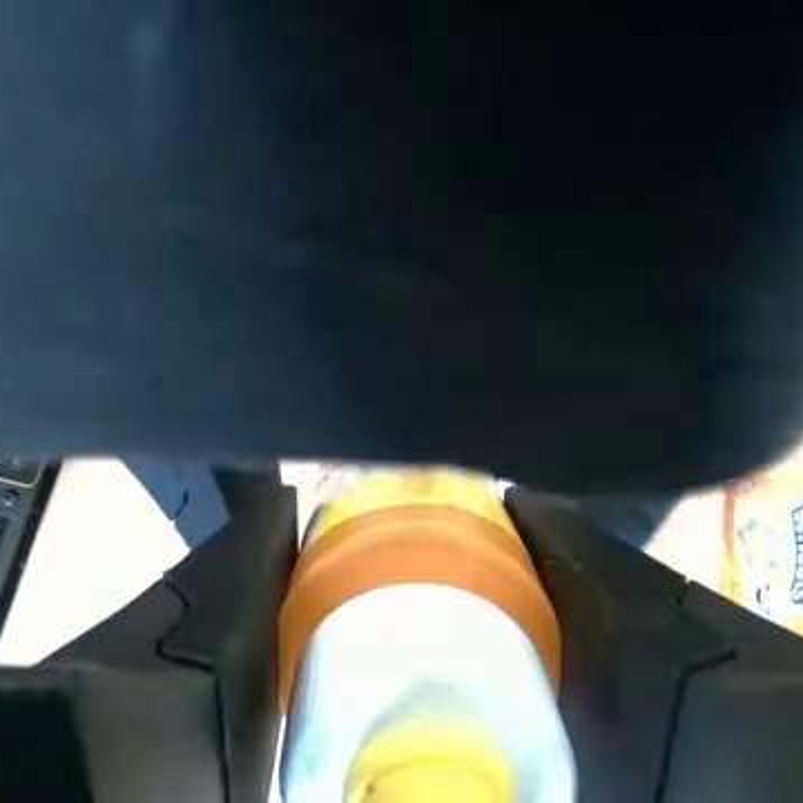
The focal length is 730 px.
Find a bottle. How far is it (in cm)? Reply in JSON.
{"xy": [418, 634], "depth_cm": 6.8}
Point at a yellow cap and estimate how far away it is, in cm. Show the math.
Pixel: (427, 759)
Endpoints: (355, 760), (507, 760)
Apparent size = 507 - 355 = 152 px
Physical size ≈ 1.3 cm
Distance from the camera = focal length · physical size / apparent size = 730 · 1.3 / 152 = 6.2 cm
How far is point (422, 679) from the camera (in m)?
0.06
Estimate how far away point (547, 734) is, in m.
0.06
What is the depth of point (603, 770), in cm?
7.4
